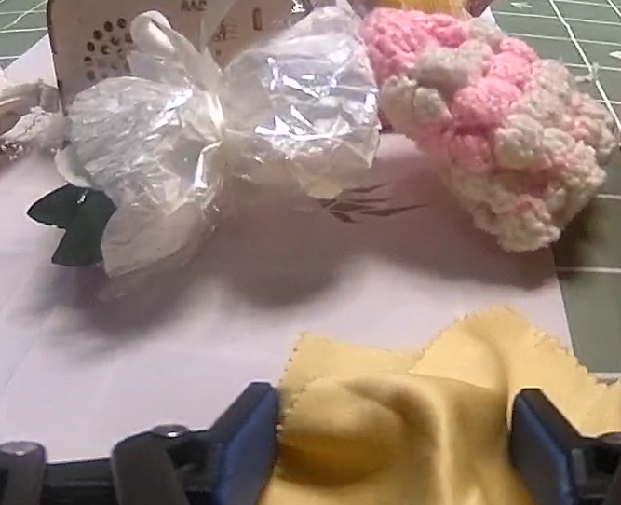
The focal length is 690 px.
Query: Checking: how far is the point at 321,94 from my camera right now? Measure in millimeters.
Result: 199
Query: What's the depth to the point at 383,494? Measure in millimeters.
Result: 119
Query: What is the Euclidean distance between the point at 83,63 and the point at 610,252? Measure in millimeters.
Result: 217
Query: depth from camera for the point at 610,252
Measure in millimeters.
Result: 221
